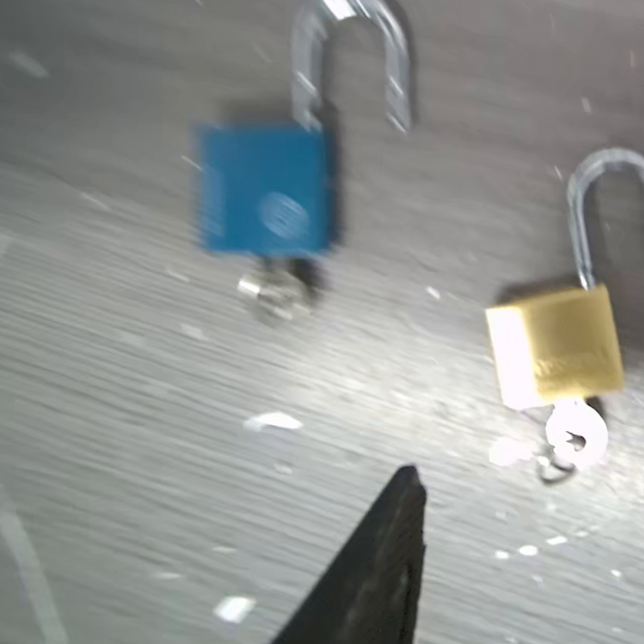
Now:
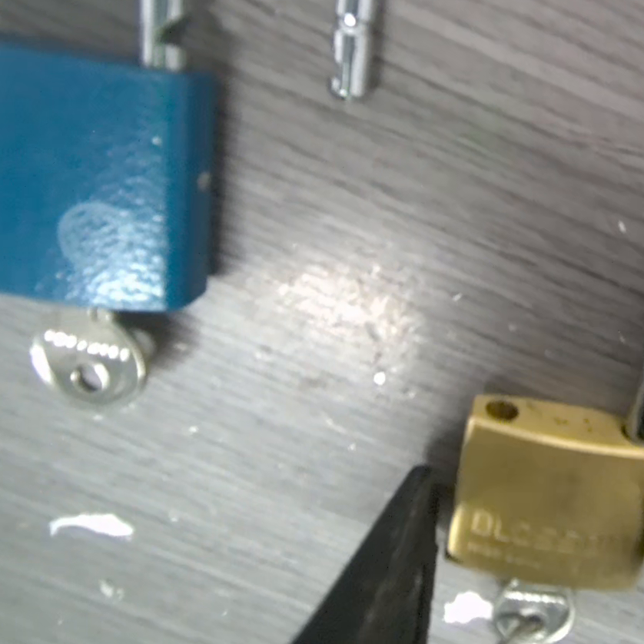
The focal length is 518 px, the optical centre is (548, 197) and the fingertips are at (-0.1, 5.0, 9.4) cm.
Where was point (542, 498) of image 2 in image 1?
[535, 339]
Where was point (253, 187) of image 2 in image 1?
[354, 187]
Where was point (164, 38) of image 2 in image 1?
[306, 108]
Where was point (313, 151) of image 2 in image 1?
[385, 162]
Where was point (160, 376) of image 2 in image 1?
[310, 312]
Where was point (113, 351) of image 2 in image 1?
[286, 292]
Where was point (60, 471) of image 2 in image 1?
[258, 387]
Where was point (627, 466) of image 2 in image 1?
[582, 303]
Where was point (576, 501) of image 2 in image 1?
[562, 336]
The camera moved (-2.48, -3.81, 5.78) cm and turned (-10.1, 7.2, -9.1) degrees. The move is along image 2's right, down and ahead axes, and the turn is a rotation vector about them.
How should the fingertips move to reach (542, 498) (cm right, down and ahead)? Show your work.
Same point in image 1: (535, 339)
Lens distortion: small
With the camera's turn undone = (535, 339) rotated by (10.1, -7.2, 9.1) degrees = (456, 237)
Shift in y = 237 - 498 = -261 px
Pixels from centre = 237 - 197 = 40 px
Depth = (focal length * move down - pixels from centre * move ahead) / shift = (518 * (-3.81) - 40 * 5.78) / (-261) = (-1973.58 - 231.2) / (-261) = -2204.78 / (-261) = 8.4 cm
Right of the camera ~ -0.1 cm
Down from the camera ~ 4.6 cm
From the fingertips = (right, down, depth) - fingertips = (-0.1, 4.6, 8.4) - (-0.1, 5.0, 9.4) = (0.0, -0.4, -1.0) cm
Between the fingers? yes
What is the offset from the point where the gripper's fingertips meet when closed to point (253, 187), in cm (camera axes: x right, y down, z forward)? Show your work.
Same point in image 1: (354, 187)
Lens distortion: small
With the camera's turn undone = (354, 187) rotated by (10.1, -7.2, 9.1) degrees = (282, 52)
Shift in y = 52 - 187 = -135 px
Pixels from centre = 52 - 197 = -145 px
Depth = (focal length * move down - pixels from centre * move ahead) / shift = (518 * (-3.81) - (-145) * 5.78) / (-135) = (-1973.58 - (-838.1)) / (-135) = -1135.48 / (-135) = 8.4 cm
Right of the camera = (x - centre x) * depth / focal length = (253 - 548) * 8.4 / 518 = -4.8 cm
Down from the camera = (y - centre y) * depth / focal length = (187 - 197) * 8.4 / 518 = -0.2 cm
From the fingertips = (right, down, depth) - fingertips = (-4.8, -0.2, 8.4) - (-0.1, 5.0, 9.4) = (-4.7, -5.2, -1.0) cm
Between the fingers? no
